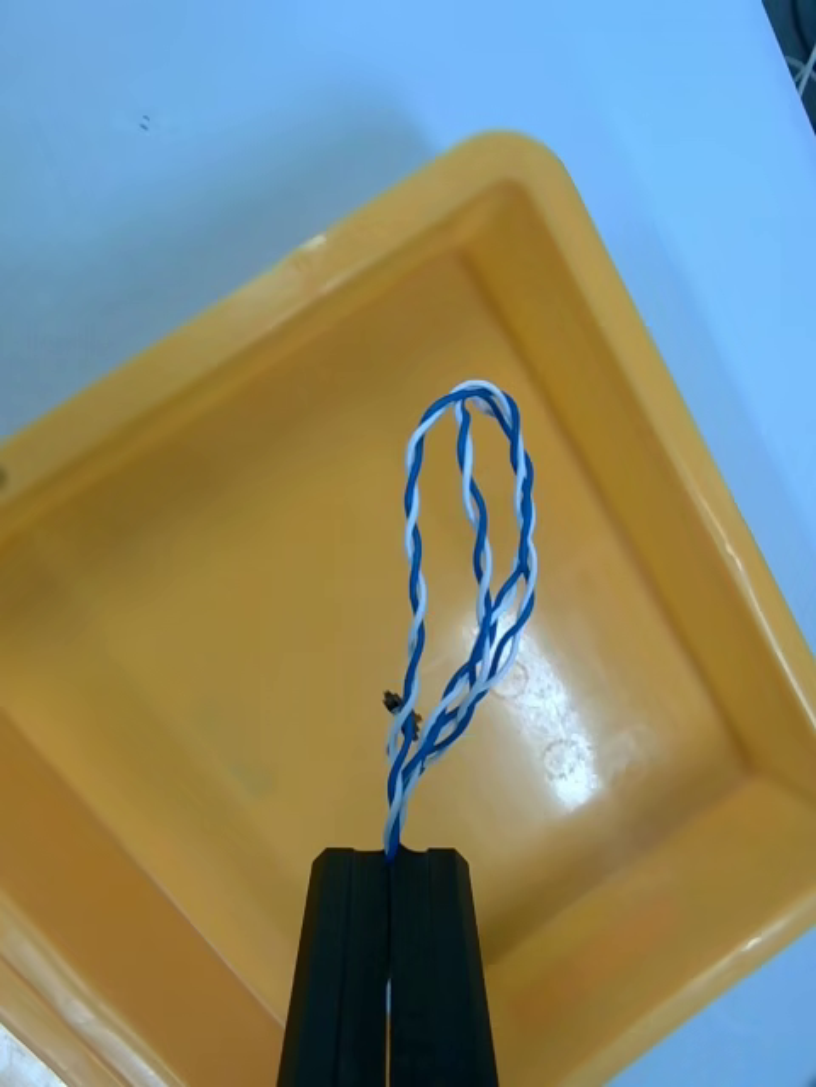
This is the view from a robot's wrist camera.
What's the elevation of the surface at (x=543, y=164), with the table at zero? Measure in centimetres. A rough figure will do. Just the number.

7

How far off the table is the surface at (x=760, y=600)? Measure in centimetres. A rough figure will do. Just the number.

7

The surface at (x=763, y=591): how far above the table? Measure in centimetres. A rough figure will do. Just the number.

7

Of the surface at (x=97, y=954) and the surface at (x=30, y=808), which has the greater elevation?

surface at (x=97, y=954)

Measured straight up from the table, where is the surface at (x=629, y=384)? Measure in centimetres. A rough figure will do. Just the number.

7

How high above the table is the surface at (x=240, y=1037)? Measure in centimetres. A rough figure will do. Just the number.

3

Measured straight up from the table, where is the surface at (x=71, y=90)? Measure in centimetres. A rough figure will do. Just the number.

0

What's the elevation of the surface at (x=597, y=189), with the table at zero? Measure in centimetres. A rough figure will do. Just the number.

0

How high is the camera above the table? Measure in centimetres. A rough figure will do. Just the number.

29

